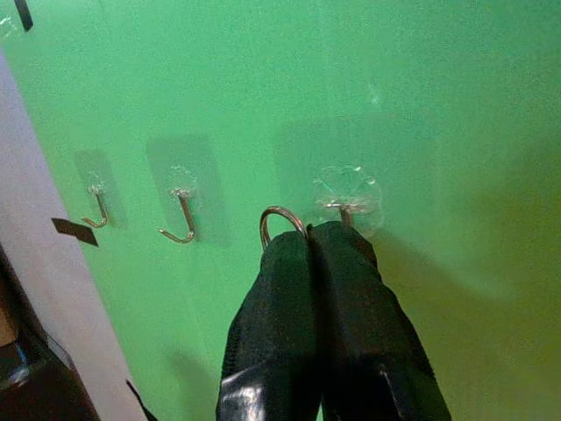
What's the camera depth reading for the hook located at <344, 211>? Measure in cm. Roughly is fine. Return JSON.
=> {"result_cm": 11}
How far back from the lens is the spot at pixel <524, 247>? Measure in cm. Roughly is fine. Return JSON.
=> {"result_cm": 8}
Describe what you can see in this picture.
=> A gripper with two dark fingers reaches toward a green panel, with a metal ring at its fingertips. Metal hooks on clear adhesive patches are fixed in a row across the panel. Pieces of dark tape show near the panel's left edge, with a pale surface beyond it.
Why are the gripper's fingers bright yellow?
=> The gripper's fingers aren't bright yellow; they are black or very dark.
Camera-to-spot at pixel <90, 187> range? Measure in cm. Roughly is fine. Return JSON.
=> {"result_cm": 24}
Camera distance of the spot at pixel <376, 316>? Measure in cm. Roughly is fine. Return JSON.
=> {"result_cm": 6}
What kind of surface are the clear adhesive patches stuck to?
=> They are stuck to a flat, bright green panel.
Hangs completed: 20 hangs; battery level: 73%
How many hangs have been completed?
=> 20 hangs
